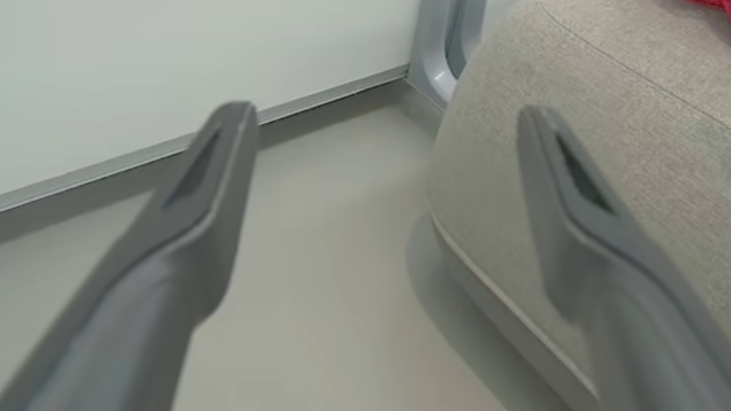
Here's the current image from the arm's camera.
- Which object has the greater depth, the surface at (23, 56) or the surface at (181, 106)?
- The surface at (181, 106).
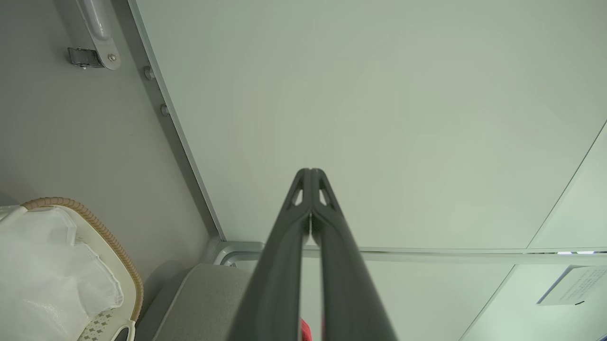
- Which object has the greater depth, the surface at (60, 277) or the surface at (232, 153)?
- The surface at (232, 153).
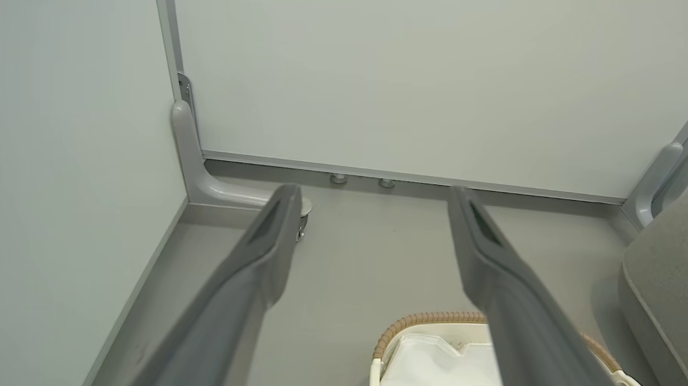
- Which object has the greater depth, the surface at (90, 354) or the surface at (0, 296)?
- The surface at (90, 354).
